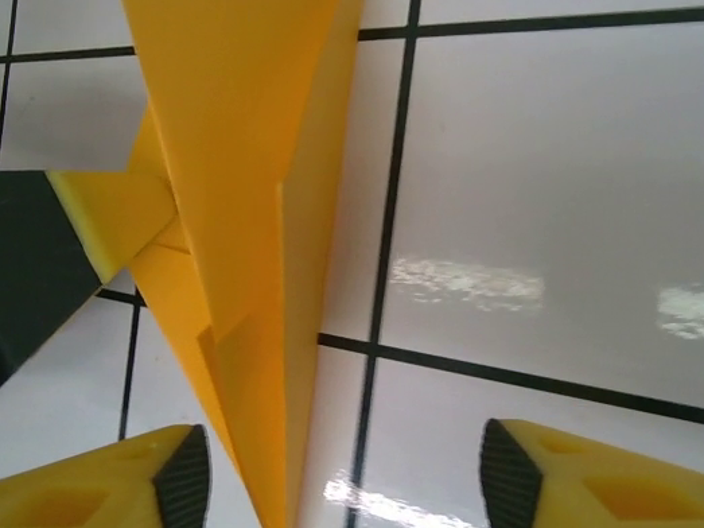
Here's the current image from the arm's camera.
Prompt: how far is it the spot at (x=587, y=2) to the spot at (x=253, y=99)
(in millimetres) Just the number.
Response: 95

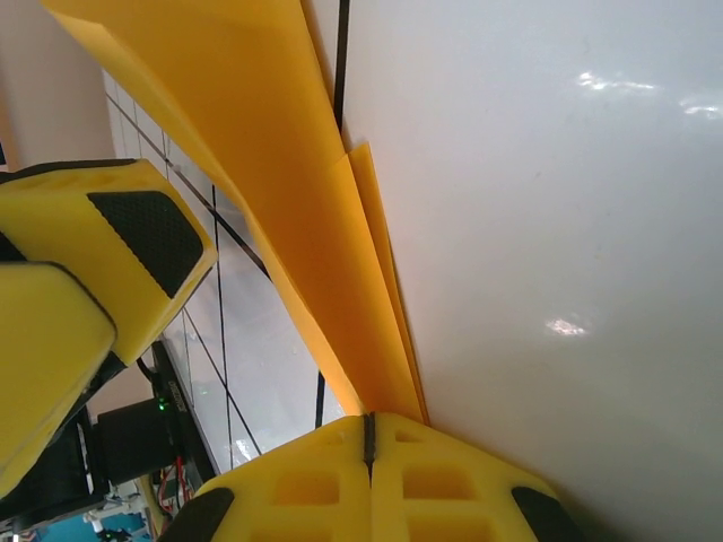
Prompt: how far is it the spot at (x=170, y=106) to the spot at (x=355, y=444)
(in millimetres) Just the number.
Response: 75

